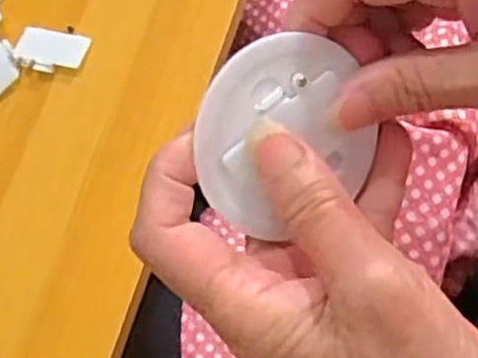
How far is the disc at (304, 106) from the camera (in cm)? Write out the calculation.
Edges: (282, 31), (282, 242)
Actual size ≈ 6.8 cm
Size in the image = 242 - 31 = 211 px
Focal length ≈ 710 px
Depth = focal length × actual size / size in the image = 710 × 6.8 / 211 = 22.9 cm
